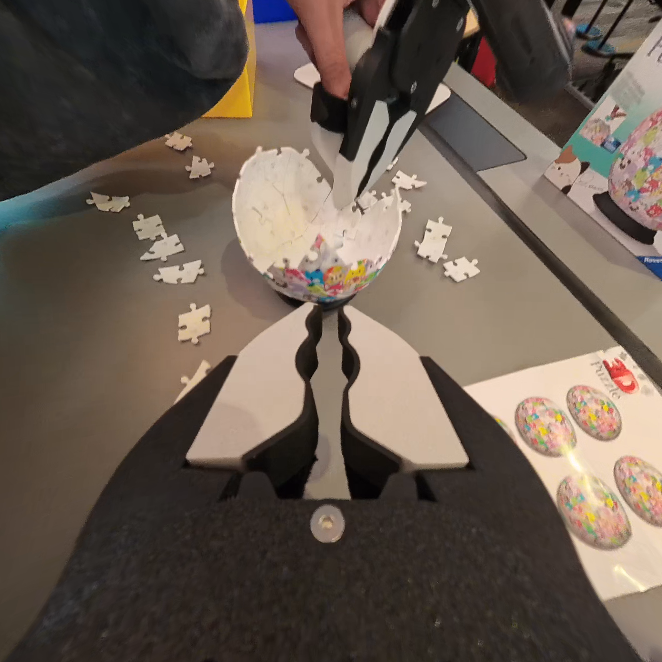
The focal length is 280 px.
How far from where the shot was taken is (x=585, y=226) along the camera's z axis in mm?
336

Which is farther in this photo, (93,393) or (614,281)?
(614,281)

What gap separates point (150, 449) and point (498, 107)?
2.070 feet

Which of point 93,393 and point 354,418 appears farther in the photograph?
point 93,393

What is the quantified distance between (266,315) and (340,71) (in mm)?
191

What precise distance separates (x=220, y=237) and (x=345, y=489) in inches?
10.58

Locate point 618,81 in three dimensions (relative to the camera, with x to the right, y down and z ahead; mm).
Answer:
(293, -254, 283)

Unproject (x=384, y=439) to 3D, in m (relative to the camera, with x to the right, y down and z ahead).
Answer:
(0.013, 0.026, 0.068)

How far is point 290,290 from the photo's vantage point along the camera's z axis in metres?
0.205

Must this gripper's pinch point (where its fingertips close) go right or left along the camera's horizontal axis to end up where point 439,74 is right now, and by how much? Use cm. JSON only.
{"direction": "right", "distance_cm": 8.1}

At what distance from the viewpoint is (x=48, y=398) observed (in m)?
0.216

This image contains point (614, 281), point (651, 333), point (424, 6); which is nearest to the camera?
point (424, 6)

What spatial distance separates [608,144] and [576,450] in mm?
332

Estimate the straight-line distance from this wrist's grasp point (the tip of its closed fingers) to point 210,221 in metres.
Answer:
0.239

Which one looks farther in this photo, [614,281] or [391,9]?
[614,281]

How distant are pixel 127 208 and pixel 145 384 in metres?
0.213

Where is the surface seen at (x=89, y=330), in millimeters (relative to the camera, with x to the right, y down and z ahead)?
(-211, 0, 243)

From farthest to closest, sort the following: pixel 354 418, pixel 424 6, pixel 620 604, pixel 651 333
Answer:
pixel 651 333, pixel 620 604, pixel 424 6, pixel 354 418

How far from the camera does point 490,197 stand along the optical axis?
35.0 cm

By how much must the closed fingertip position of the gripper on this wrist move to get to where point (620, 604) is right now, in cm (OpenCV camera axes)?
(18.5, 18.5, 3.4)

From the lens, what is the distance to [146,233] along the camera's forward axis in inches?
11.54

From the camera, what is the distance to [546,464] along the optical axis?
0.213 meters

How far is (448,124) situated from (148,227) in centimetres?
44.1

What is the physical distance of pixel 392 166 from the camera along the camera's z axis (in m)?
0.369

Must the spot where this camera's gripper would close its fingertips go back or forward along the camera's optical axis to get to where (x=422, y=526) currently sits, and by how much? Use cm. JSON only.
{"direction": "back", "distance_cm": 9.4}

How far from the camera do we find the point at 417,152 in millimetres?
385

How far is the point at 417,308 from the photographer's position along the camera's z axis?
0.892 ft
